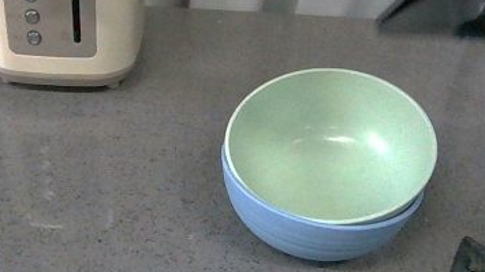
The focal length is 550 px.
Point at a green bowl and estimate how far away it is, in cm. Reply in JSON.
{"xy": [328, 144], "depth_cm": 41.6}
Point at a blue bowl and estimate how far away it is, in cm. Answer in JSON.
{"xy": [301, 237], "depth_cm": 33.1}
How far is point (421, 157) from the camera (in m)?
0.350
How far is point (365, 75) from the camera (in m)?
0.382
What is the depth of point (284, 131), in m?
0.412
